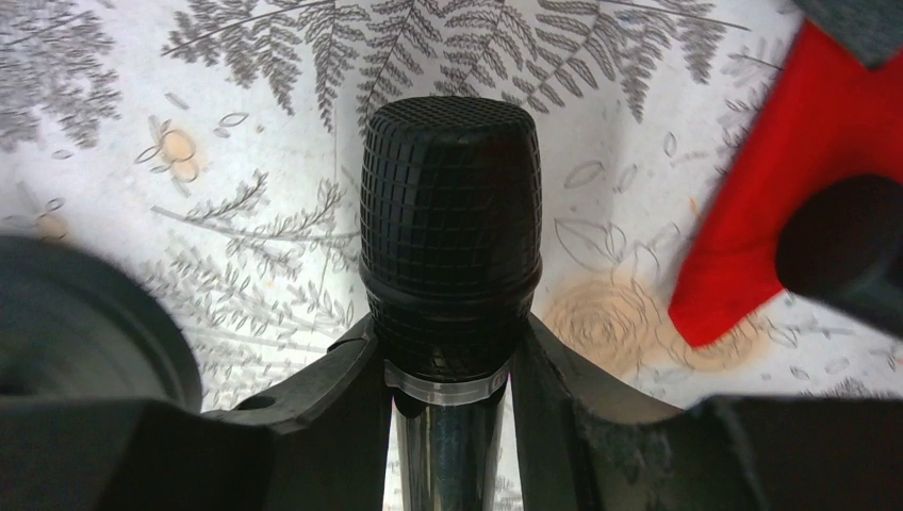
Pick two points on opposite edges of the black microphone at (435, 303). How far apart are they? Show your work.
Physical size ≈ 4.0 cm
Edges: (368, 303), (530, 303)
Size in the image = 530 − 368 = 162 px
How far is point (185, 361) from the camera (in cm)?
17.7
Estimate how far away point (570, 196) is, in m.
0.144
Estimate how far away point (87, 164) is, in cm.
15.1
